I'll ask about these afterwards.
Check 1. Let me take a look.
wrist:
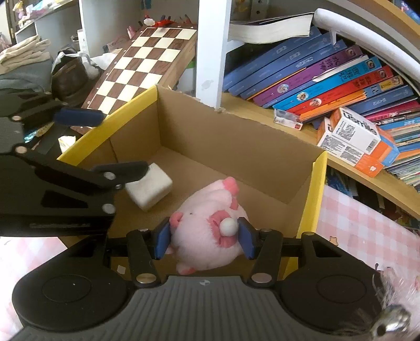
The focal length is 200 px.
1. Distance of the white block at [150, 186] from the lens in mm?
250
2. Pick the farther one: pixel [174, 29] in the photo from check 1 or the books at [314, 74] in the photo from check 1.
pixel [174, 29] in the photo from check 1
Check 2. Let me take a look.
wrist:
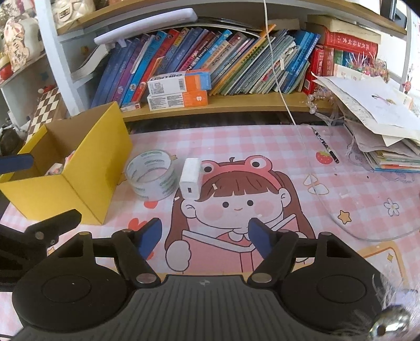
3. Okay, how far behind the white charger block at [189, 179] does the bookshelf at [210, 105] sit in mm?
169
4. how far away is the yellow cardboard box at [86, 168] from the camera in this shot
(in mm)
259
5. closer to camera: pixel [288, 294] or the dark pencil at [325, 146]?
pixel [288, 294]
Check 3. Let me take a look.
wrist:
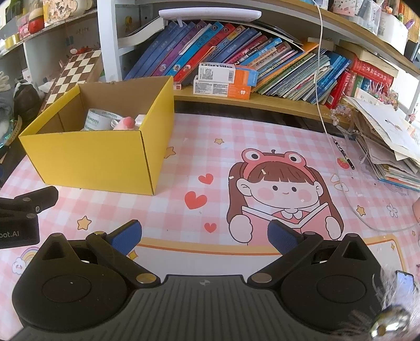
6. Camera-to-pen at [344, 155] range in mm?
408
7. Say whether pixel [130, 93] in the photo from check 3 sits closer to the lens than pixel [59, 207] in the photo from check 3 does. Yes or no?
No.
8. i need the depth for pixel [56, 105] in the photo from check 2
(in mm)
423
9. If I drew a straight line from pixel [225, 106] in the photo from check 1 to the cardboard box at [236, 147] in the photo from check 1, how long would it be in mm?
145
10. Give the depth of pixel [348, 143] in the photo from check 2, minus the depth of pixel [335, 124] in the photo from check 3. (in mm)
-77
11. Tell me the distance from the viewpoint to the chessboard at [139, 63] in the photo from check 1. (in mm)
305
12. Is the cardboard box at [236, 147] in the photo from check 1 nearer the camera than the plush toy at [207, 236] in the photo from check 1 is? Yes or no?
No.
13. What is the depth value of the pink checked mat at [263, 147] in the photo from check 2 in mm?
384
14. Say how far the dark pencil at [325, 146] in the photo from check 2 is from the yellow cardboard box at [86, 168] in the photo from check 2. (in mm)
457
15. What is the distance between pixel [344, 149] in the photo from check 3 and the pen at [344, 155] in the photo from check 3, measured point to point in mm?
32
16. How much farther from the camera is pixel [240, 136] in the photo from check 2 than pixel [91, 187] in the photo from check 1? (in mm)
317
